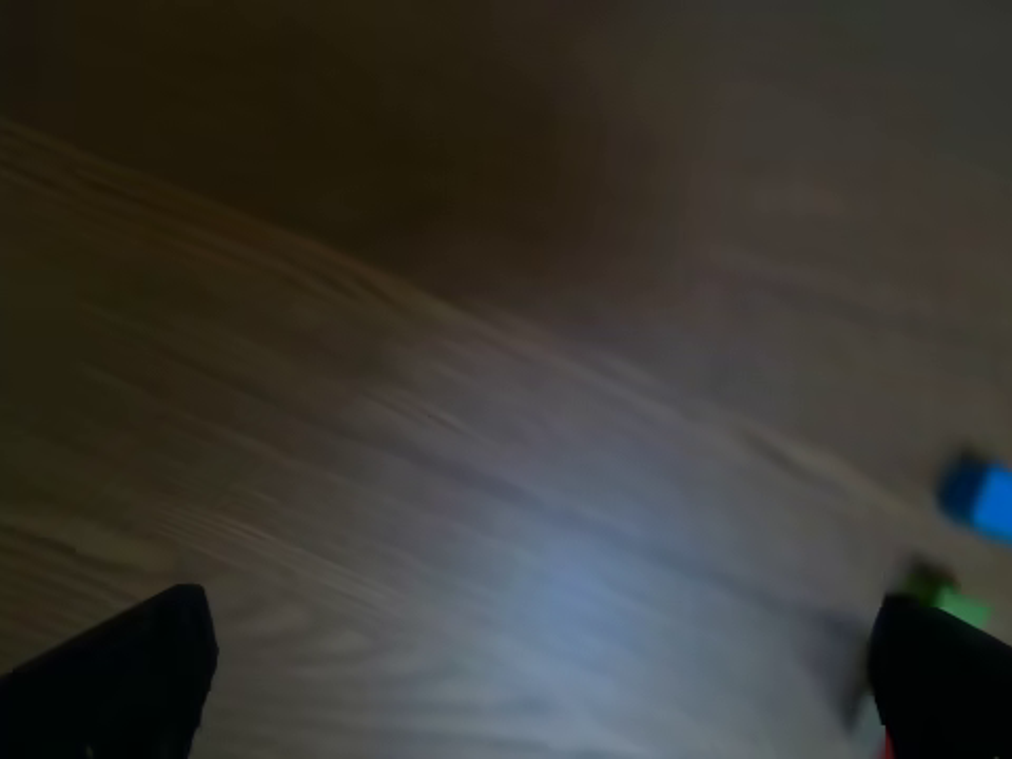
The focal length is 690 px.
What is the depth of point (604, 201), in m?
0.339
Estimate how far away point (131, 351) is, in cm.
32.6
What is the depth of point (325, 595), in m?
0.326
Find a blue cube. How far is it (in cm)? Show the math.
Location: (991, 496)
Endpoints: (978, 530), (1003, 467)
Size in the image = sqrt((1003 - 978)**2 + (530 - 467)**2) = 68 px
True size ~ 3.2 cm
Distance from the camera = focal length * true size / size in the image = 690 * 3.2 / 68 = 32.5 cm
